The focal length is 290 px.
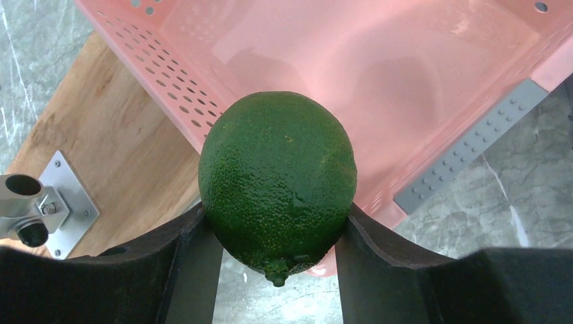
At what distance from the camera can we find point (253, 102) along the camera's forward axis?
0.350ft

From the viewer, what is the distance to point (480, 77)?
0.659 ft

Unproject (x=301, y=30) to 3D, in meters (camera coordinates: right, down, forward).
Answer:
(0.008, -0.110, 0.246)

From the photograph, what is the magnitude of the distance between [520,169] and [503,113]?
0.311ft

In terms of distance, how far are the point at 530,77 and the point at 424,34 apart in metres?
0.105

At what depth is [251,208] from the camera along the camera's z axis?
9.4 cm

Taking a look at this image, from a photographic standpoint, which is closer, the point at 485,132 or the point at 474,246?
the point at 485,132

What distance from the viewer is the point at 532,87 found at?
0.408 ft

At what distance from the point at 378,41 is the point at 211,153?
0.178 m

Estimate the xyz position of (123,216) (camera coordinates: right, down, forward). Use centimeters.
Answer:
(-18.0, 6.0, 31.1)

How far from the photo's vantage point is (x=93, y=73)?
32.2cm

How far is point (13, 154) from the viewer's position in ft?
1.315

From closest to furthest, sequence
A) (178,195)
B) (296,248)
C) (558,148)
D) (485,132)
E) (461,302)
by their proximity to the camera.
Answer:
(461,302)
(296,248)
(485,132)
(558,148)
(178,195)

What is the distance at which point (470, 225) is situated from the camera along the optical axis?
0.679 feet

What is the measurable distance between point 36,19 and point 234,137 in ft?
1.480

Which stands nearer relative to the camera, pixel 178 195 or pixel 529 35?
pixel 529 35

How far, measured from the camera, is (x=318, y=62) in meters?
0.242
